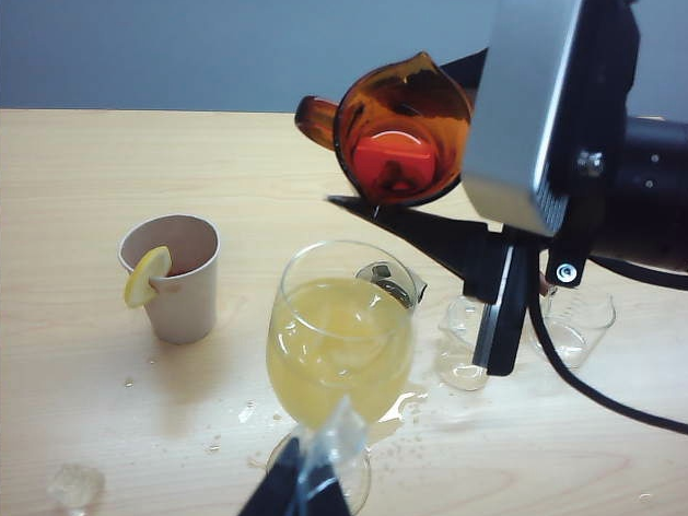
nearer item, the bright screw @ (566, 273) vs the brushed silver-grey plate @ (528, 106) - the brushed silver-grey plate
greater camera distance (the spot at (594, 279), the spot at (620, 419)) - the spot at (594, 279)
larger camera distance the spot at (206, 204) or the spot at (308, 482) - the spot at (206, 204)
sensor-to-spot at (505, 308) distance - 204 mm
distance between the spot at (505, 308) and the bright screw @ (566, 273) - 28 mm
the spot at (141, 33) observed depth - 656 mm
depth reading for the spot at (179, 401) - 399 mm
